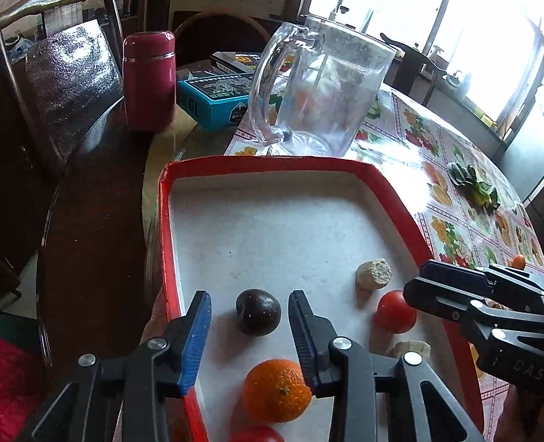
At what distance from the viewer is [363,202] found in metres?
0.234

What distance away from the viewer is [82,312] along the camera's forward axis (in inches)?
5.25

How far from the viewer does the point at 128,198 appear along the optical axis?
20.8 centimetres

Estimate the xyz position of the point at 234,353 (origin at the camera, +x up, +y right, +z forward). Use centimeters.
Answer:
(-7.7, -2.1, 12.6)

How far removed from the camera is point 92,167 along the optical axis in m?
0.224

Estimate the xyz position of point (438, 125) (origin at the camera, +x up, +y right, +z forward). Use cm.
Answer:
(21.1, 36.7, 41.0)

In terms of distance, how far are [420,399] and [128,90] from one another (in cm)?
35.5

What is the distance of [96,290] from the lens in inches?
5.79

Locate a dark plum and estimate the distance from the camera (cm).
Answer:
(258, 311), 12.5 cm

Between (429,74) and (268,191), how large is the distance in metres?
1.624

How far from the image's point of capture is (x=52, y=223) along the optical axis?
169mm

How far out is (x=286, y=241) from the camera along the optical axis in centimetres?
18.3

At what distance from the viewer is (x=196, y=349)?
8.1 cm

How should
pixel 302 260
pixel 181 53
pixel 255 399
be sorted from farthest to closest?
pixel 181 53, pixel 302 260, pixel 255 399

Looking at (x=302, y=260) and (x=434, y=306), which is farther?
(x=302, y=260)

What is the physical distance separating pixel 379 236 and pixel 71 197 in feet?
1.031

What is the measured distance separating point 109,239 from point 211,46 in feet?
5.268
